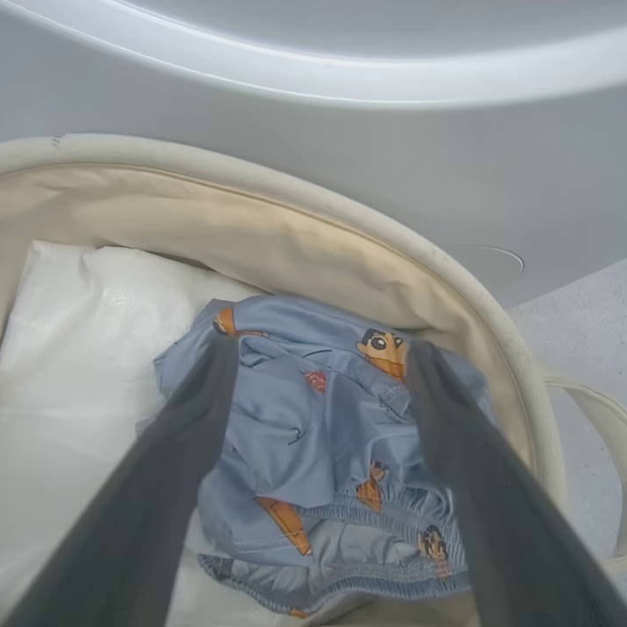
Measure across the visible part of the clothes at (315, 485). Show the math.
Actual size ≈ 17.2 cm
Endpoints: (272, 295), (341, 595)
Size in pixels = sqrt((341 - 272)^2 + (595 - 295)^2) = 308 px
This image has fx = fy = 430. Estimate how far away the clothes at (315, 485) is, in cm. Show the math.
Distance = focal length * actual size / size in pixels = 430 * 17.2 / 308 = 24.0 cm
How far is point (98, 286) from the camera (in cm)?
26.9
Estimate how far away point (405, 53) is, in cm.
19.1
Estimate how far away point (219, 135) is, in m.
0.221
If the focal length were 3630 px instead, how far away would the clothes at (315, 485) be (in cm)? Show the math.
Distance = focal length * actual size / size in pixels = 3630 * 17.2 / 308 = 202.7 cm
